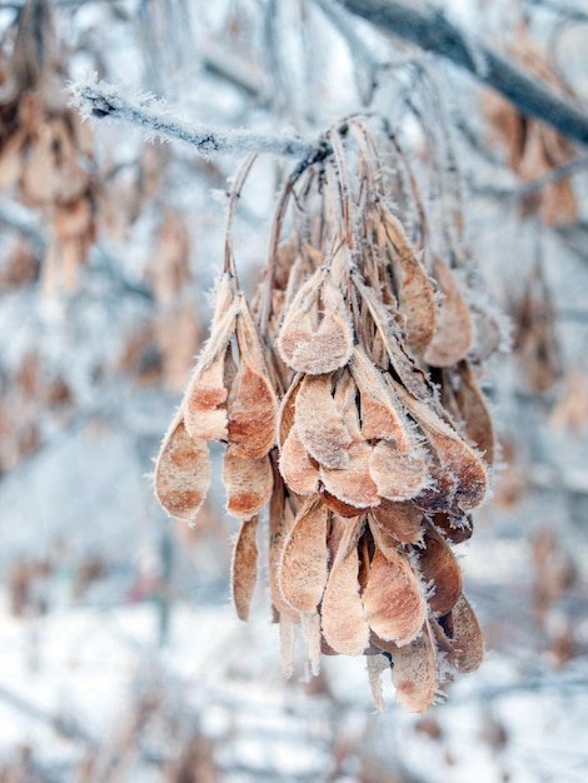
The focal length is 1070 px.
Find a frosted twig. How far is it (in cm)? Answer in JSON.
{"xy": [175, 125], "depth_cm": 22.4}
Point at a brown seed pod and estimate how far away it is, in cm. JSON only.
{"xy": [212, 372], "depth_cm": 24.1}
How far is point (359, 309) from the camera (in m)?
0.241
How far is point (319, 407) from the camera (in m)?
0.224
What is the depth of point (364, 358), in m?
0.231
